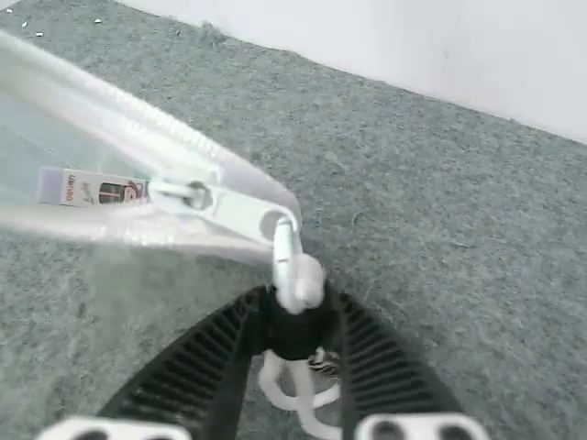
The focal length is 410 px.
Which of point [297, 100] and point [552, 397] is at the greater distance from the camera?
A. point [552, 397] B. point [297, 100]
B
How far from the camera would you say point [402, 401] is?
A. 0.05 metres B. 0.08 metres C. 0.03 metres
B
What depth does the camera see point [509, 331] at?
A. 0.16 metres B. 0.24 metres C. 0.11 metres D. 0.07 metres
B
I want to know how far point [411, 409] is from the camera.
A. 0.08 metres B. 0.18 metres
A
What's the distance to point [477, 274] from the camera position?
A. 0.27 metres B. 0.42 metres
A
